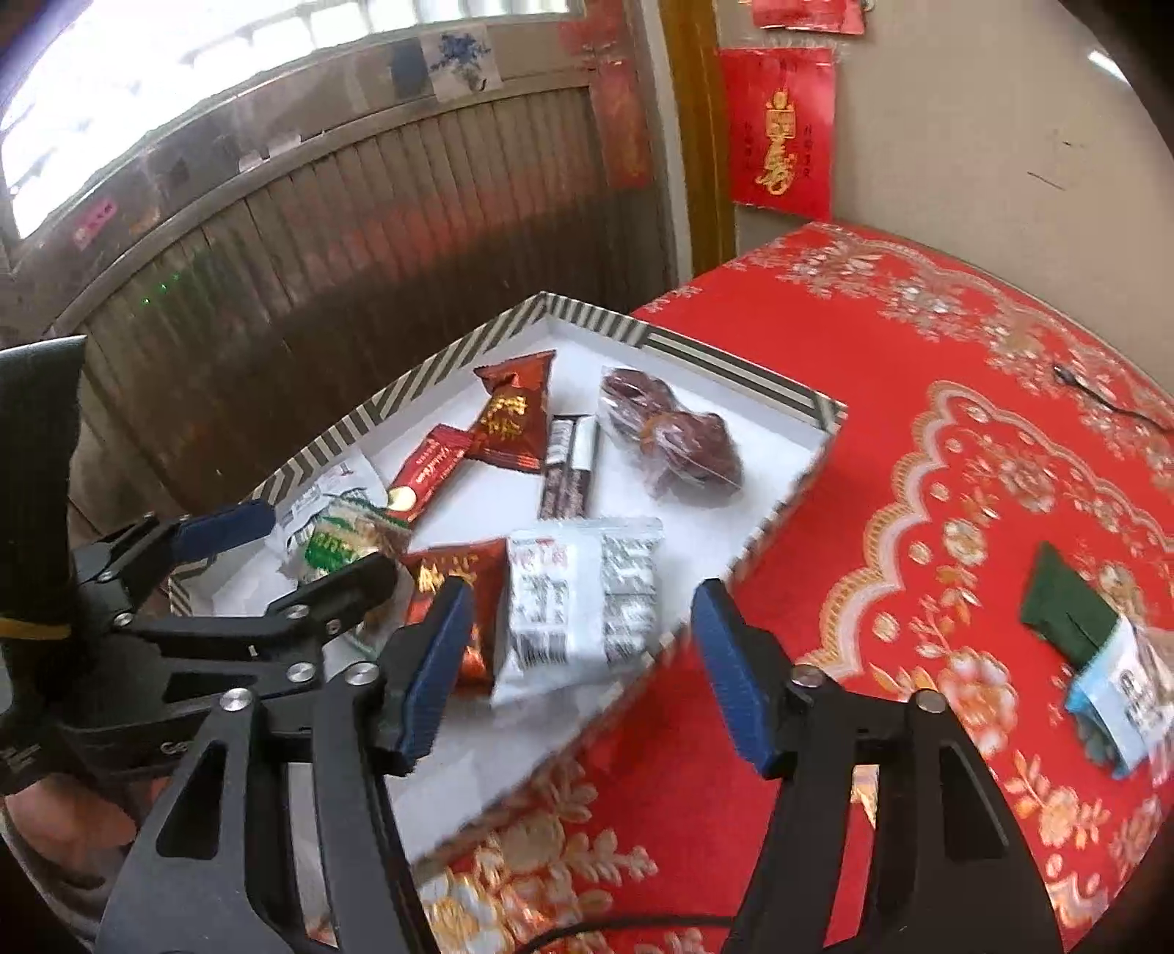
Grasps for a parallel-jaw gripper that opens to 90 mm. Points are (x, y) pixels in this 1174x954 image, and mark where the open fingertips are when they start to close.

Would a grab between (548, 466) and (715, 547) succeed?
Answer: No

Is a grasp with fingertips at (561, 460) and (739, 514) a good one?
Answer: No

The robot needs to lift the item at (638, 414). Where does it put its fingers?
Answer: [[626, 516], [701, 396]]

